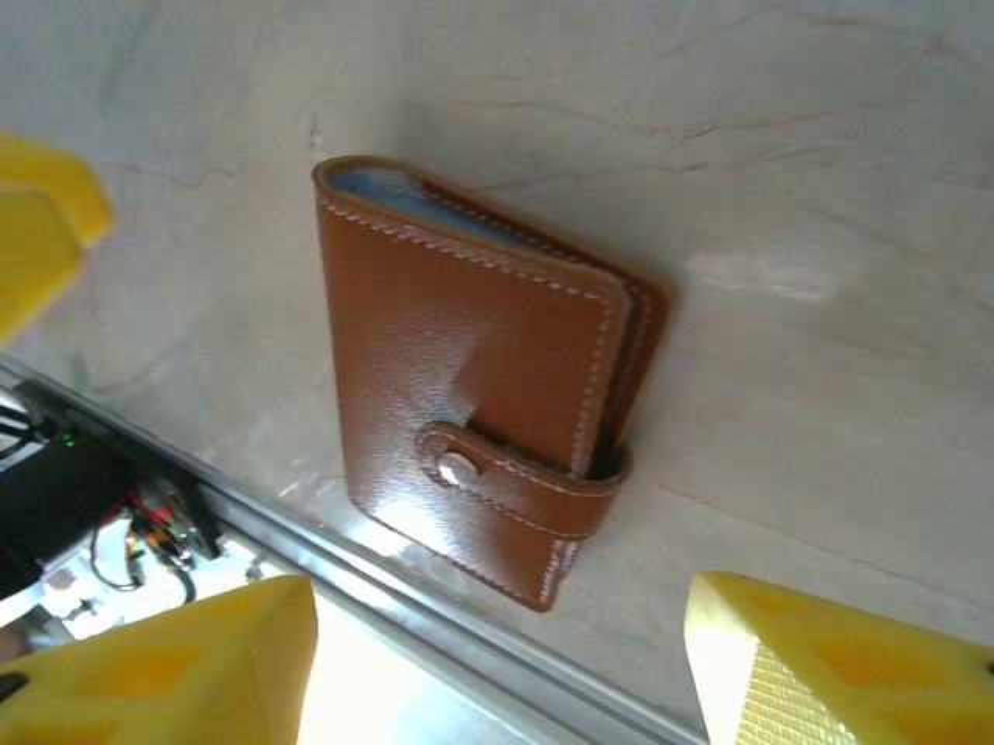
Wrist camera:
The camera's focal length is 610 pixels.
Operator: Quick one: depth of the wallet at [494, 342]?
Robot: 115 mm
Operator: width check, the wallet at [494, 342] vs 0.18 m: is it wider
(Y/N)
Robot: N
